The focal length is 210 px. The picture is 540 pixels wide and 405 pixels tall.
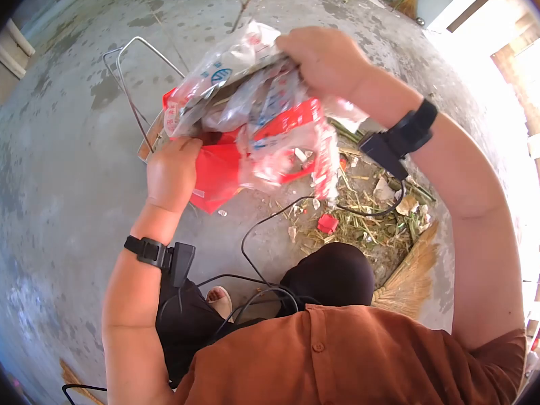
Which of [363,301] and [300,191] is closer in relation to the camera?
[363,301]

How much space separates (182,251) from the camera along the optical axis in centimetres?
28.2

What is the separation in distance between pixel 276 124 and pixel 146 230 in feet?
0.751

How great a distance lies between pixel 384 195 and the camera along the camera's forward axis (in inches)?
32.94

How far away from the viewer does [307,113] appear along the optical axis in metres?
0.245

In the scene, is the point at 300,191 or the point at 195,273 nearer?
the point at 195,273

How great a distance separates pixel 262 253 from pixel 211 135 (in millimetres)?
475

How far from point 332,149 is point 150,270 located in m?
0.301

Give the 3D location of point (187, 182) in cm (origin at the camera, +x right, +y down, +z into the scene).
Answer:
(-12.1, -3.0, 29.1)

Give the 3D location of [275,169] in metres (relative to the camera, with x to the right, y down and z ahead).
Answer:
(0.011, -0.064, 0.396)

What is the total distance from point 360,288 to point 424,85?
4.797 ft

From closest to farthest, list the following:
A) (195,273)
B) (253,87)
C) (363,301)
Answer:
(253,87), (363,301), (195,273)

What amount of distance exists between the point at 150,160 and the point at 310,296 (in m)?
0.359

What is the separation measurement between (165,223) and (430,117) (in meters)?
0.365

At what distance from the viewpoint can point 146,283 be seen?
0.231 m

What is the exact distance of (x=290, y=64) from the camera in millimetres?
227

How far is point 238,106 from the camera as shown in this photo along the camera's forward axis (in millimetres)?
252

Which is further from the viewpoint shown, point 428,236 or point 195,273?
point 428,236

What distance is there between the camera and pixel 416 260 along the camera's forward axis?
78.8 centimetres

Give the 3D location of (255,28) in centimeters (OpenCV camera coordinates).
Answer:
(-2.5, -30.4, 27.1)

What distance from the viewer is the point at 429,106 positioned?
0.158 m

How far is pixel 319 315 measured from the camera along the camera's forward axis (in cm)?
23.7

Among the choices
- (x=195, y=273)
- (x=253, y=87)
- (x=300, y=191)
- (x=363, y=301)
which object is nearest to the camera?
(x=253, y=87)
